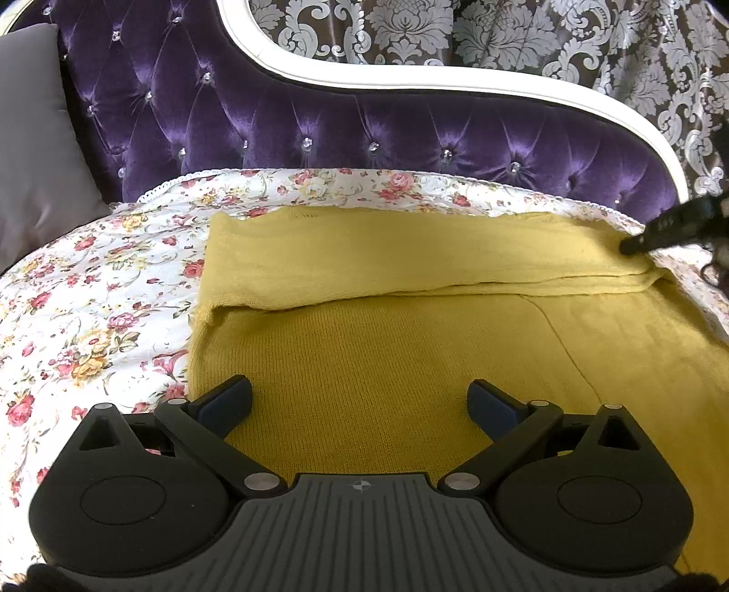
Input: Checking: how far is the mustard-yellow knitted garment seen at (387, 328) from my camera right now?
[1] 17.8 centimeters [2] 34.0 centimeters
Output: 1
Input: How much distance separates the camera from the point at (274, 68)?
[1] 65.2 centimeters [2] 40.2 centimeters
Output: 2
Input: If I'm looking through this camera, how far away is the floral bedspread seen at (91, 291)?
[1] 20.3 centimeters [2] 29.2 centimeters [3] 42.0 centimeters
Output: 1
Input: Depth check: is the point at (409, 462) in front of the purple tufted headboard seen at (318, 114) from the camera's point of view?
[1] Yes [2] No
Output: 1
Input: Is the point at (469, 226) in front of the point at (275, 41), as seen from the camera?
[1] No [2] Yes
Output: 2
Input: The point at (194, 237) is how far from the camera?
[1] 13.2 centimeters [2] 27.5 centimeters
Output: 2
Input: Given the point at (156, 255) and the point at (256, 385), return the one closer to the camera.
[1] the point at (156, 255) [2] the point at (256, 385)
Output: 2
